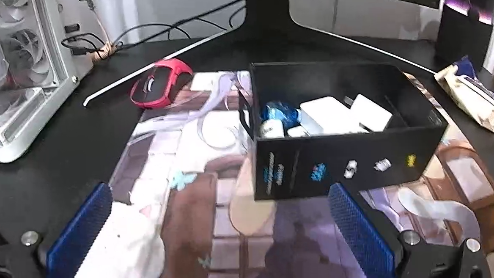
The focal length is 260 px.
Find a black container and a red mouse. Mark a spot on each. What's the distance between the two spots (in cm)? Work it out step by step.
Black container: pixel (345, 163), depth ≈ 17.9 cm
Red mouse: pixel (161, 88), depth ≈ 33.0 cm
Offset in the image plane ≈ 18.4 cm
Depth offset = 33.0 - 17.9 = 15.1 cm
Total distance = √(offset in the image plane² + depth offset²) = √(18.4² + 15.1²) = 23.8 cm
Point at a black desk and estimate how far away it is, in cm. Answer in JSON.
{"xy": [23, 185], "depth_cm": 23.3}
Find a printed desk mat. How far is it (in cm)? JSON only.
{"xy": [180, 231], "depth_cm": 19.1}
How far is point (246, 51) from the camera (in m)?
0.47
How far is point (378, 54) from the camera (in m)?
0.41
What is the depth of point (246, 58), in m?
0.44
